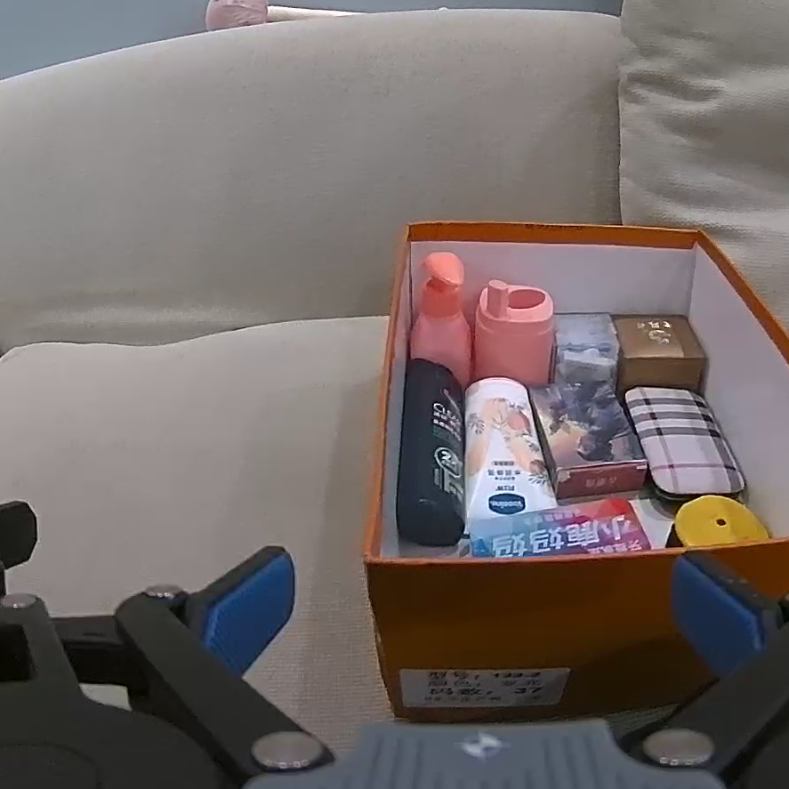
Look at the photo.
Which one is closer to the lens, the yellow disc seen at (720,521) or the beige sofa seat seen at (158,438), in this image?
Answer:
The nearer one is the yellow disc.
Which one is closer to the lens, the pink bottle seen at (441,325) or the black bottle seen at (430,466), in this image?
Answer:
The nearer one is the black bottle.
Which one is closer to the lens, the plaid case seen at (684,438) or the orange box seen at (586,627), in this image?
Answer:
The nearer one is the orange box.
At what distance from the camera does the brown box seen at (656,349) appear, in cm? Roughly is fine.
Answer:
I'd estimate 44 centimetres.
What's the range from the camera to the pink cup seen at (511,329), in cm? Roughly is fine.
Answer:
Around 41 centimetres.
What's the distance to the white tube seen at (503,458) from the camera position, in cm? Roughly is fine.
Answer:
About 39 centimetres from the camera.
